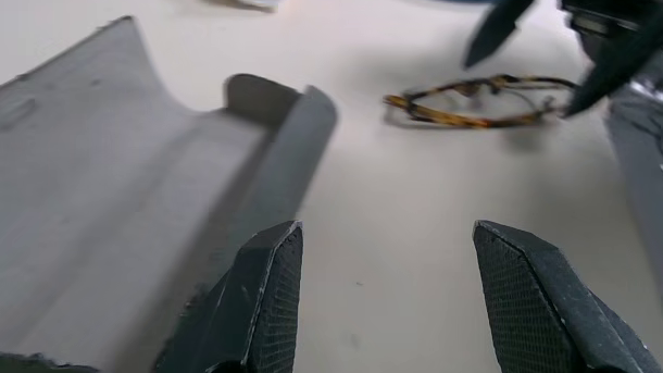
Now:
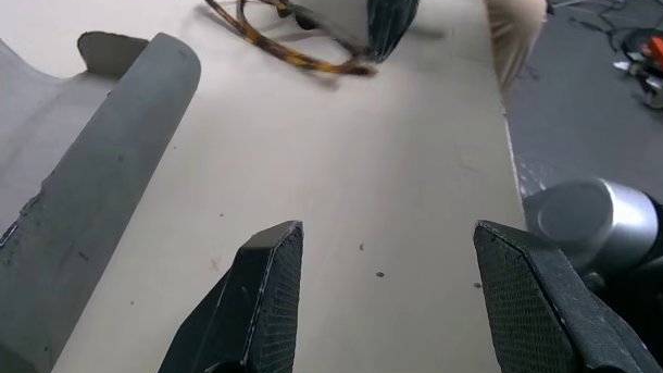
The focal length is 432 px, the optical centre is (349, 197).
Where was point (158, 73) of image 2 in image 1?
[312, 126]
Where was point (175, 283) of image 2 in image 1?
[318, 354]
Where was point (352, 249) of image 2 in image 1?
hidden
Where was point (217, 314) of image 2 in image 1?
on the gripper
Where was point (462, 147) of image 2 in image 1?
[598, 249]
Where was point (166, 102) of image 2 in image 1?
[315, 156]
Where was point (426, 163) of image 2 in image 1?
hidden
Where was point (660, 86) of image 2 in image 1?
out of view
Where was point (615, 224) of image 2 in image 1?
out of view
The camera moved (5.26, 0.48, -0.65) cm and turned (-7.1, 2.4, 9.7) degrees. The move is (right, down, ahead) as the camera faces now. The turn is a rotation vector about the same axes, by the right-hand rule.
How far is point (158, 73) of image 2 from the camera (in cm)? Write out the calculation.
Same point in image 1: (312, 126)
Lens distortion: small
Without the rotation = (312, 126) rotated by (7.1, -2.4, -9.7) degrees = (276, 78)
Parallax in x = 276 - 158 = 118 px
Pixels from centre = 276 - 349 = -73 px
Depth = (focal length * move right - pixels from centre * move ahead) / parallax = (432 * 5.26 - (-73) * (-0.65)) / 118 = (2272.32 - 47.45) / 118 = 2224.87 / 118 = 18.9 cm
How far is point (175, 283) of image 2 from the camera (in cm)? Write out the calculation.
Same point in image 1: (318, 354)
Lens distortion: small
Without the rotation = (318, 354) rotated by (7.1, -2.4, -9.7) degrees = (323, 301)
Parallax in x = 323 - 175 = 148 px
Pixels from centre = 323 - 349 = -26 px
Depth = (focal length * move right - pixels from centre * move ahead) / parallax = (432 * 5.26 - (-26) * (-0.65)) / 148 = (2272.32 - 16.9) / 148 = 2255.42 / 148 = 15.2 cm
